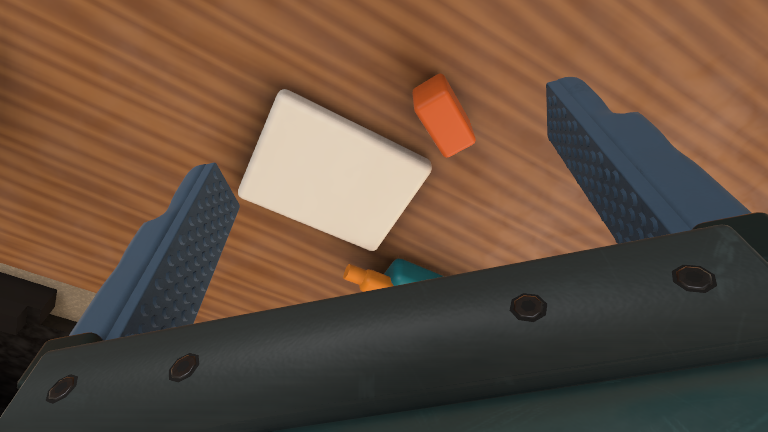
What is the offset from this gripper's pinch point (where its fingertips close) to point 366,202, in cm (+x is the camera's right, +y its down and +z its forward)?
(-1.4, 1.1, 24.2)

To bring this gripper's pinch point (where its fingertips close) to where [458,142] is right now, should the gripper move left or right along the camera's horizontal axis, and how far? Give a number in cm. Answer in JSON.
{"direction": "right", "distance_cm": 5.7}

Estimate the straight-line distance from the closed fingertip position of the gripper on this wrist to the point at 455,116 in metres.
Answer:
0.184

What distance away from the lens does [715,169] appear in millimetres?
390

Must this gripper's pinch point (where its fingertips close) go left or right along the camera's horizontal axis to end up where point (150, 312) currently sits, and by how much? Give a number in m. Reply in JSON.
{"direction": "left", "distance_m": 0.054}

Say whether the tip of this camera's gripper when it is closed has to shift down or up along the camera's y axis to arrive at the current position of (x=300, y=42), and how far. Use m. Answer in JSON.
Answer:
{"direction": "up", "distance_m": 0.106}

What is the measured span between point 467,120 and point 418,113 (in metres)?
0.045

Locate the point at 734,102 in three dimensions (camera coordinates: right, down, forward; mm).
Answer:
(279, -90, 353)

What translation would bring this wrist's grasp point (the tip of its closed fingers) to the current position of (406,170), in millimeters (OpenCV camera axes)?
(20, -16, 222)

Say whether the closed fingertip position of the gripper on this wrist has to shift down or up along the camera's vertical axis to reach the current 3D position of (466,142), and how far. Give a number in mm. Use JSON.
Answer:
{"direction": "up", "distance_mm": 32}

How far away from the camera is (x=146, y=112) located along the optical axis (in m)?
0.363

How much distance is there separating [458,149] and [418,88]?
0.056 meters

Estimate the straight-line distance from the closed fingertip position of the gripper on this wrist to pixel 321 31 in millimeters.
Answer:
211

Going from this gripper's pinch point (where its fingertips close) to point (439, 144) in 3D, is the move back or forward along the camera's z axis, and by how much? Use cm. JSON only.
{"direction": "forward", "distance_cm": 18.3}

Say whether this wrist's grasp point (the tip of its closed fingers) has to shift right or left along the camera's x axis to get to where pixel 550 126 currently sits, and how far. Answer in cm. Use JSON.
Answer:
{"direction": "right", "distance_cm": 5.4}

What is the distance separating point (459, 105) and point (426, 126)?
3.4 centimetres

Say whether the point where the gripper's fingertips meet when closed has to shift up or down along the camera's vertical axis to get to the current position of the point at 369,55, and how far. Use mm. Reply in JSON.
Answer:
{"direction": "up", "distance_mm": 98}

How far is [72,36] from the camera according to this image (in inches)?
12.90

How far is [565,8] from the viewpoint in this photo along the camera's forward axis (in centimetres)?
31.3

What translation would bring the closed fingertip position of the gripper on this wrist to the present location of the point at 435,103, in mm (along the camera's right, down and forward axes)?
(38, -57, 163)
